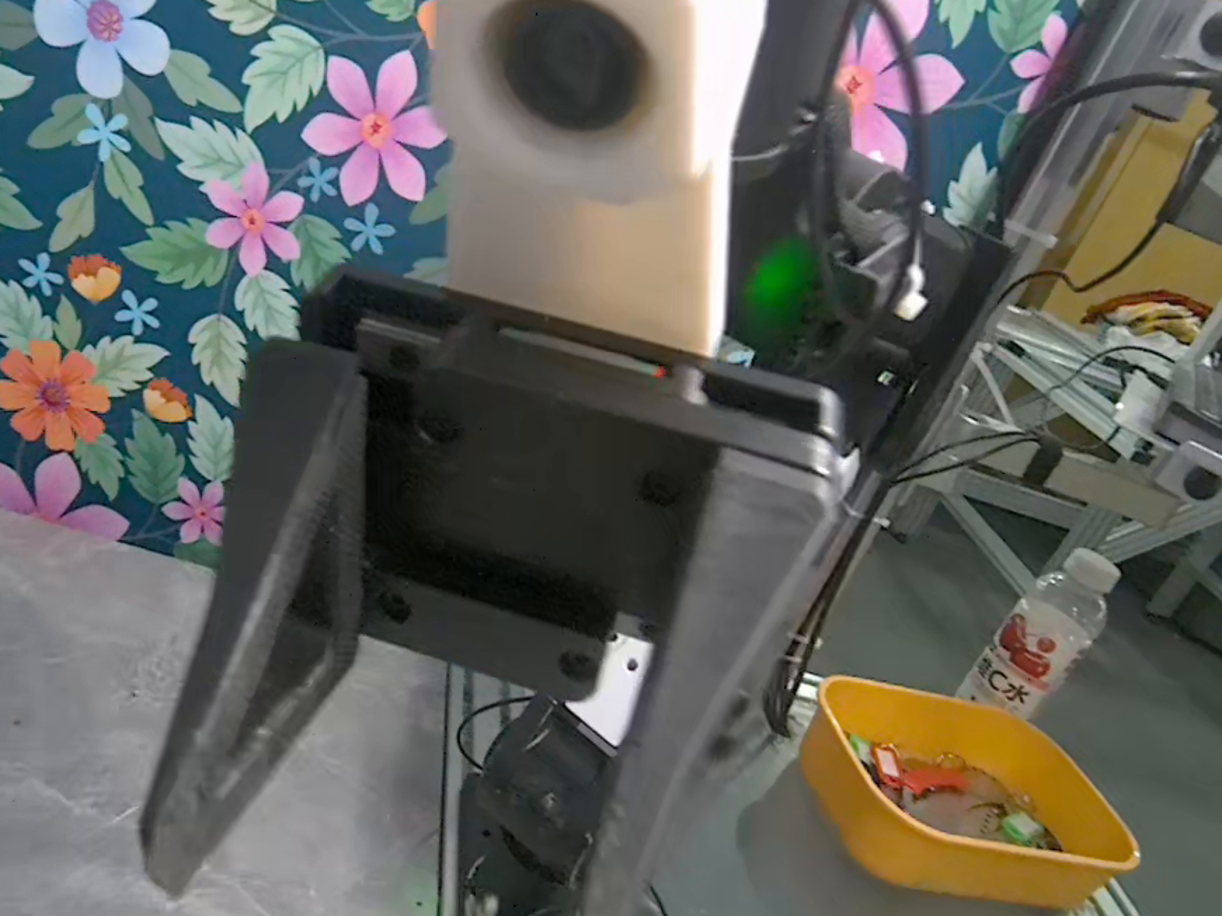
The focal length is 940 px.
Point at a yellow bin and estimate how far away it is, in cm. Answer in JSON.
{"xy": [916, 857], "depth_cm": 67.4}
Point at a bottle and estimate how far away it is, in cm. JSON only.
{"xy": [1057, 623], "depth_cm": 84.3}
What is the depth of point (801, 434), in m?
0.17
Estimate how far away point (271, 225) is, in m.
0.70
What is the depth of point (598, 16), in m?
0.12
